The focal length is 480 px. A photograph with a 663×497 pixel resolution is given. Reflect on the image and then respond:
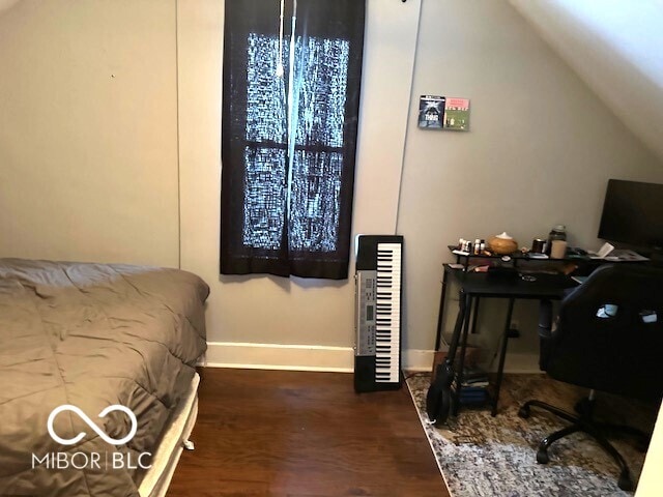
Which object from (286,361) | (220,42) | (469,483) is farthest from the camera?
(286,361)

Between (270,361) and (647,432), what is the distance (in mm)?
2114

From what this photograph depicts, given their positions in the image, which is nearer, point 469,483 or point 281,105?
point 469,483

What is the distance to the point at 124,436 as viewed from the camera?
1484 millimetres

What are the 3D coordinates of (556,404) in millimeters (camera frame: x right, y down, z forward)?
(1307, 905, 2770)

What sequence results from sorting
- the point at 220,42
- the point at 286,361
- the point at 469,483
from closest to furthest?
the point at 469,483 < the point at 220,42 < the point at 286,361

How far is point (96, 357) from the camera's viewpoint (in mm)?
1641

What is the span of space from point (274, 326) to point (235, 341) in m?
0.26

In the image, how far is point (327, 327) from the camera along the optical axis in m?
2.99

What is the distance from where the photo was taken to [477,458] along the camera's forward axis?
2.28 meters

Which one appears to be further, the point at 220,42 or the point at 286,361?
the point at 286,361

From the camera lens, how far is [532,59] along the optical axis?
268 cm

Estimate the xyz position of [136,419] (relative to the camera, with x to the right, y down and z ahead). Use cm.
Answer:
(-64, 56, 156)

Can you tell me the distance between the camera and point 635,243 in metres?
2.68

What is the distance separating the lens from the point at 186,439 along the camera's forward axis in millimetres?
2270

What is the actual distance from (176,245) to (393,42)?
169 cm

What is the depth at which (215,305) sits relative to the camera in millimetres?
2936

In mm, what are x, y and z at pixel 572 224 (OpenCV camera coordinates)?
(1464, -148, 2902)

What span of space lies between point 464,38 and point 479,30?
0.29ft

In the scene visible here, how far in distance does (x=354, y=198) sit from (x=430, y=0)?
1.14 m

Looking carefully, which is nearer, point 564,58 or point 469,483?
point 469,483

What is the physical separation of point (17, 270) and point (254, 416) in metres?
1.39

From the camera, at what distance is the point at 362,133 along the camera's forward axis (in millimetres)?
2715
